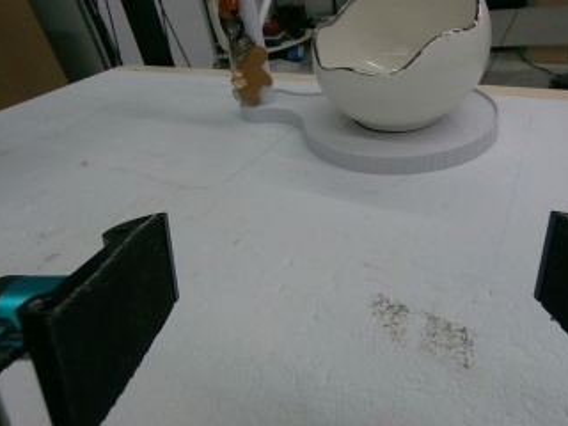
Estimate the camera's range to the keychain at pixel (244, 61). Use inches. 14.7 inches.
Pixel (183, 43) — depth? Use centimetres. 235.2 centimetres.
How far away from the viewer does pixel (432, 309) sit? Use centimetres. 18.3 centimetres.
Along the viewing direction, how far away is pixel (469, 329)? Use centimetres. 17.1 centimetres.
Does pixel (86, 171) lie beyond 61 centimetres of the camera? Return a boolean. False
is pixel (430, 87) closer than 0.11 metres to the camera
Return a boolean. False
